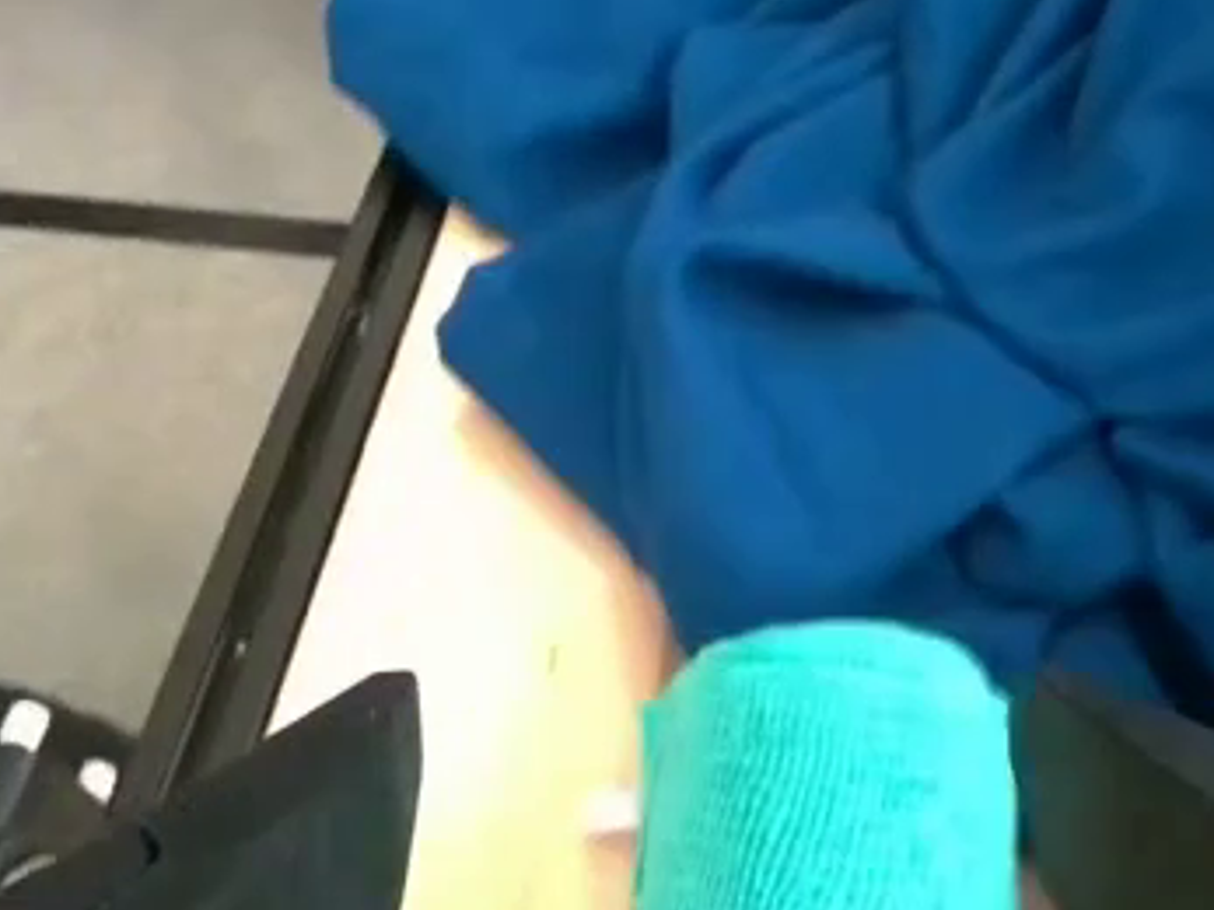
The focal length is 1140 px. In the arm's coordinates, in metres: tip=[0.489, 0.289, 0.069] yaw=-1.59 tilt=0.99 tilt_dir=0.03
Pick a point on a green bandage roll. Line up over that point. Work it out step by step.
Green bandage roll: at (827, 845)
Spot straight below the gripper: (750, 859)
Offset right in the image ~ 0.009 m
Offset up in the image ~ 0.001 m
Image right, in the arm's axes = (cos(yaw), sin(yaw)) = (cos(-1.59), sin(-1.59)) = (-0.019, -1.000)
Image up, in the arm's axes = (-sin(yaw), cos(yaw)) = (1.000, -0.019)
Move = offset right * image right + offset up * image up = 0.009 * (-0.019, -1.000) + 0.001 * (1.000, -0.019) = (0.001, -0.009) m
Target = tip + move = (0.489, 0.289) + (0.001, -0.009) = (0.490, 0.280) m
Length of the move = sqrt(0.001**2 + (-0.009)**2) = 0.009 m
Lined up before moving (within 0.02 m)? 0.009 < 0.02, so yes
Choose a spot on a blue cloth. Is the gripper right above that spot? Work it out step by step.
Blue cloth: at (1170, 306)
Spot straight below the gripper: (750, 859)
Offset right in the image ~ 0.077 m
Offset up in the image ~ 0.098 m
Image right, in the arm's axes = (cos(yaw), sin(yaw)) = (cos(-1.59), sin(-1.59)) = (-0.019, -1.000)
Image up, in the arm's axes = (-sin(yaw), cos(yaw)) = (1.000, -0.019)
Move = offset right * image right + offset up * image up = 0.077 * (-0.019, -1.000) + 0.098 * (1.000, -0.019) = (0.097, -0.079) m
Target = tip + move = (0.489, 0.289) + (0.097, -0.079) = (0.586, 0.210) m
Length of the move = sqrt(0.097**2 + (-0.079)**2) = 0.125 m
Lined up (within 0.02 m)? 0.125 >= 0.02, so no
